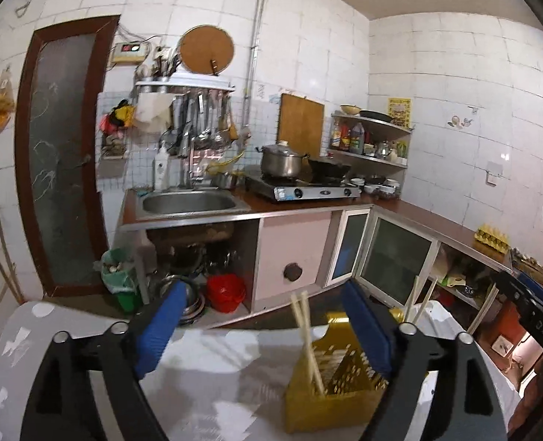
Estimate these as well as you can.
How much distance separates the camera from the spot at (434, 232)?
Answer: ~1.13m
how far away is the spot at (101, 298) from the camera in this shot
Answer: ~1.18m
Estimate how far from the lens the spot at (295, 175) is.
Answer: ~1.28m
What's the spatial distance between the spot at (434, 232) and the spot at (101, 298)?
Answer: ~2.20m
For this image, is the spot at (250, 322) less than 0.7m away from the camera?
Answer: Nope
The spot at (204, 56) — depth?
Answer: ~1.09m
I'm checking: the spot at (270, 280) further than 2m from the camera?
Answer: Nope
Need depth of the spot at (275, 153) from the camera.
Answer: ~1.22m
